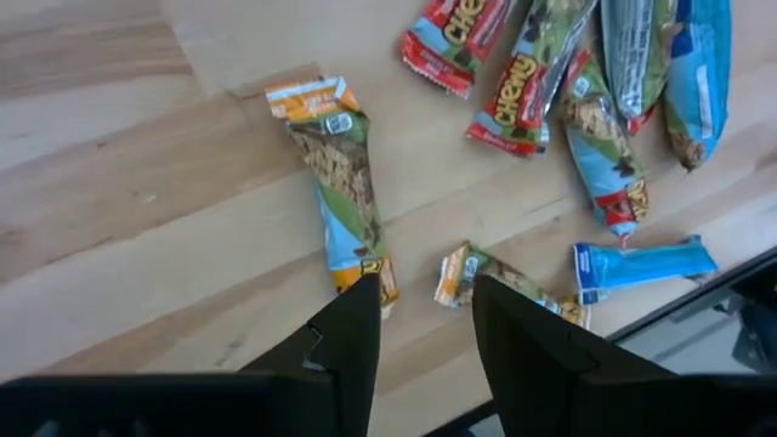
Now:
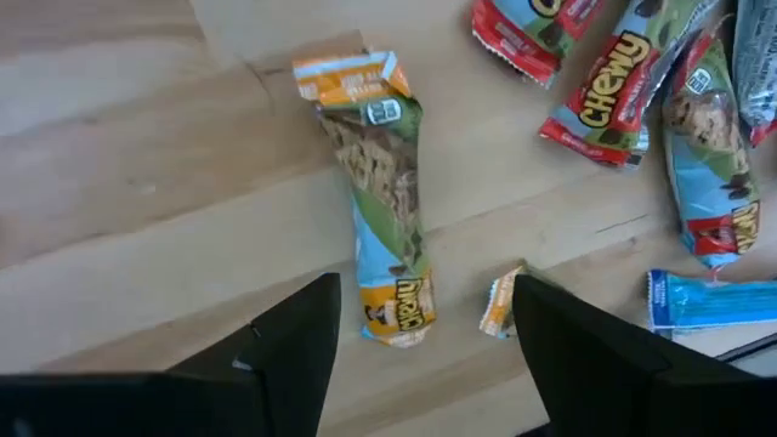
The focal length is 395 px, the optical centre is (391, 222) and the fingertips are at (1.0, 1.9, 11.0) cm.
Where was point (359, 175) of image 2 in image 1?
[323, 174]
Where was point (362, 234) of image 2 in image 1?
[329, 224]
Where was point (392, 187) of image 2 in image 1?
[350, 182]
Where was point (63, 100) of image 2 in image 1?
[76, 130]
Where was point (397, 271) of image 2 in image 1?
[360, 253]
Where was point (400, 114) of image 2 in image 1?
[351, 124]
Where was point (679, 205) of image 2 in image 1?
[587, 187]
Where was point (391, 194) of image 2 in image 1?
[350, 188]
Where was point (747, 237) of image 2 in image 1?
[640, 207]
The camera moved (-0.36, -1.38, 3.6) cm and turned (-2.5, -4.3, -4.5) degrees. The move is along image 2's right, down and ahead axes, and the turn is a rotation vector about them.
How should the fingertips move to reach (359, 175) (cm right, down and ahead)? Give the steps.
Match in image 1: (323, 174)
Lens distortion: small
Without the rotation = (323, 174) rotated by (2.5, 4.3, 4.5) degrees = (357, 153)
Parallax in y = 153 − 175 = -22 px
Pixels from centre = 153 − 222 = -69 px
Depth = (focal length × move down − pixels from centre × move ahead) ÷ parallax = (395 × (-1.38) − (-69) × 3.6) ÷ (-22) = (-545.1 − (-248.4)) ÷ (-22) = -296.7 ÷ (-22) = 13.5 cm
Right of the camera = (x − centre x) × depth ÷ focal length = (359 − 391) × 13.5 ÷ 395 = -1.1 cm
Down from the camera = (y − centre y) × depth ÷ focal length = (175 − 222) × 13.5 ÷ 395 = -1.6 cm
From the fingertips = (right, down, depth) − fingertips = (-1.1, -1.6, 13.5) − (1.0, 1.9, 11.0) = (-2.1, -3.5, 2.5) cm
Between the fingers? no
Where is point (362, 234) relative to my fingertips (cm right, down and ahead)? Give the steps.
Match in image 1: (329, 224)
Lens distortion: small
Without the rotation = (329, 224) rotated by (2.5, 4.3, 4.5) degrees = (360, 203)
Parallax in y = 203 − 234 = -31 px
Pixels from centre = 203 − 222 = -19 px
Depth = (focal length × move down − pixels from centre × move ahead) ÷ parallax = (395 × (-1.38) − (-19) × 3.6) ÷ (-31) = (-545.1 − (-68.4)) ÷ (-31) = -476.7 ÷ (-31) = 15.4 cm
Right of the camera = (x − centre x) × depth ÷ focal length = (362 − 391) × 15.4 ÷ 395 = -1.1 cm
Down from the camera = (y − centre y) × depth ÷ focal length = (234 − 222) × 15.4 ÷ 395 = 0.5 cm
From the fingertips = (right, down, depth) − fingertips = (-1.1, 0.5, 15.4) − (1.0, 1.9, 11.0) = (-2.1, -1.4, 4.4) cm
Between the fingers? no
